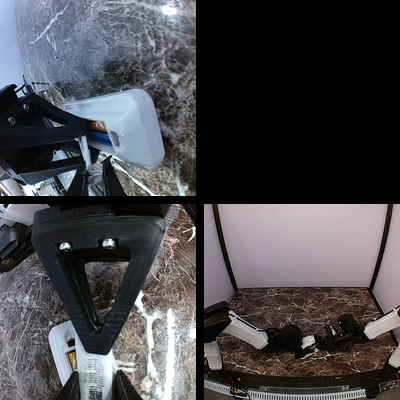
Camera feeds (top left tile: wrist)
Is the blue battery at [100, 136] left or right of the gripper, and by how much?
0.4 centimetres to the right
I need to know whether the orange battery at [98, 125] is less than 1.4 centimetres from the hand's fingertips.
no
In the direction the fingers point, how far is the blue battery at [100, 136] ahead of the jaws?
2.4 centimetres
